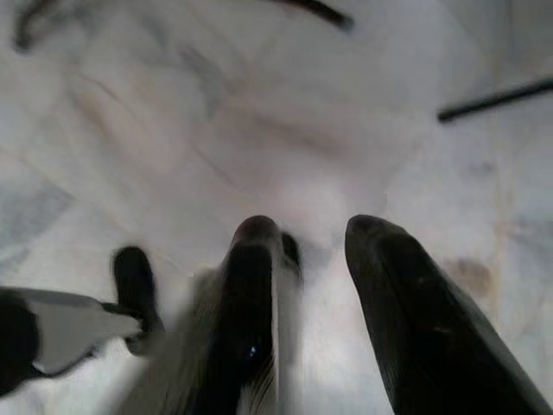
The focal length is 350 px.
(1) What's the depth of point 289,209 in this frame (centimetres)? Return JSON.
Solution: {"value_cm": 63.1}
(2) Estimate depth: point 441,234. (in centimetres) Return JSON.
Solution: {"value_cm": 61.4}
(3) What's the camera's distance to point 222,148 (centimetres)? Return JSON.
Solution: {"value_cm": 64.3}
(4) Quick sanity check: point 263,191 more than 40 cm out from the camera? Return JSON.
Solution: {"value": true}
(5) From the camera, how far is point 195,128 (centimetres)? Return JSON.
Solution: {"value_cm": 64.8}
